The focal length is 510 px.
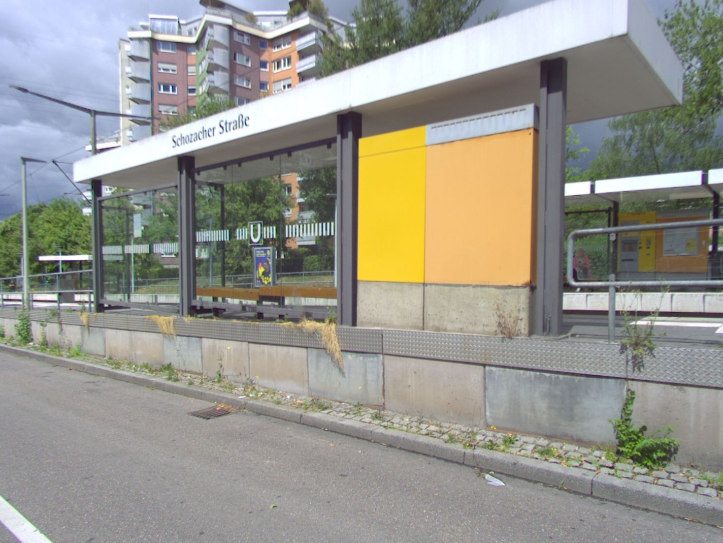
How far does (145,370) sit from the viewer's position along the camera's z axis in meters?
8.59

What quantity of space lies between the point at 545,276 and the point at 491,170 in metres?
1.06

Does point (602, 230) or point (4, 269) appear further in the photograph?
point (4, 269)

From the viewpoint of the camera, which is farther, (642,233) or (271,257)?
(271,257)

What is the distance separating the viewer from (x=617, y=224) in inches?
159

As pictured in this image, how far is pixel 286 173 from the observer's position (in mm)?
9785

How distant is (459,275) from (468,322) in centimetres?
45

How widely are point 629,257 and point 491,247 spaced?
1.13 metres

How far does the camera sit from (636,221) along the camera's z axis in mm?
3927

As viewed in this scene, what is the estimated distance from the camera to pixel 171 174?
970 cm

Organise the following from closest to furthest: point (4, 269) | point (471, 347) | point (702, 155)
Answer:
point (471, 347), point (702, 155), point (4, 269)

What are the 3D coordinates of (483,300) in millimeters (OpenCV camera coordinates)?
(1131, 263, 4716)

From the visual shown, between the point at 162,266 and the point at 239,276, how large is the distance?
30457 mm

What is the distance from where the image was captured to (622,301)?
159 inches

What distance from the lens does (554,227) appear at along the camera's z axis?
4.32 metres

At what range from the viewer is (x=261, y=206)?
39119mm

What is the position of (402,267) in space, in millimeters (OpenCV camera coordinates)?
(436, -45, 5309)

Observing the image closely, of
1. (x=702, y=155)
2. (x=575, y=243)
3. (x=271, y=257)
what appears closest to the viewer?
(x=575, y=243)

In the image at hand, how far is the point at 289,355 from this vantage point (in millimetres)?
6416

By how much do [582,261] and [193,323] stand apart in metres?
5.80

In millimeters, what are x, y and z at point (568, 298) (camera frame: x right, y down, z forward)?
(1784, 223, 4378)

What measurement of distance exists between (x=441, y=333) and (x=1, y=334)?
1509 centimetres

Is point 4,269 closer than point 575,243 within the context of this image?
No
